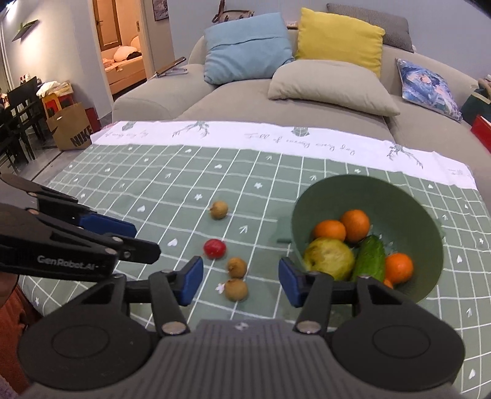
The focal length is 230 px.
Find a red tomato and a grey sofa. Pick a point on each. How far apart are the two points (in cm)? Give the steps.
Red tomato: at (214, 248), depth ≈ 29.5 cm
Grey sofa: at (245, 101), depth ≈ 72.7 cm
Offset across the image ≈ 41.5 cm
Depth offset = 72.7 - 29.5 = 43.2 cm
Distance = √(offset across the image² + depth offset²) = √(41.5² + 43.2²) = 59.9 cm
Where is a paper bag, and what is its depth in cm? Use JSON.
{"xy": [72, 129], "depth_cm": 145.0}
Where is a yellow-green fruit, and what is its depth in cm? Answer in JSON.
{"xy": [328, 256], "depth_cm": 22.6}
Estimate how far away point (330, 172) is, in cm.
42.7
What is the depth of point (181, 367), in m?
0.038
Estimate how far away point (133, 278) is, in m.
0.286
